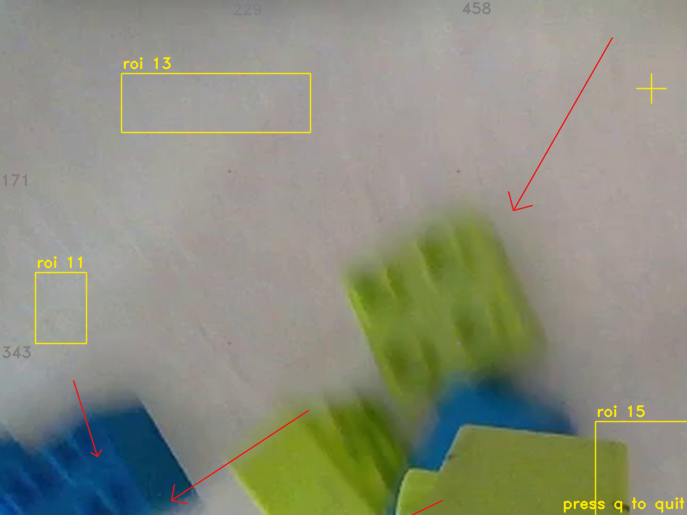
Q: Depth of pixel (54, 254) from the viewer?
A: approximately 23.7cm
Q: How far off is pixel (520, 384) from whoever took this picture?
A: approximately 18.0cm
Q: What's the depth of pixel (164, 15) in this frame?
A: approximately 22.8cm
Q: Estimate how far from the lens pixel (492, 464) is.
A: approximately 8.8cm
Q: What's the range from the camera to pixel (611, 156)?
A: approximately 17.6cm
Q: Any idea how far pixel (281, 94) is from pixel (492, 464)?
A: approximately 14.1cm
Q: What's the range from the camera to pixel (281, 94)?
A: approximately 21.2cm
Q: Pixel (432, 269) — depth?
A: approximately 16.9cm
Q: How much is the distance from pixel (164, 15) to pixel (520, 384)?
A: approximately 13.2cm
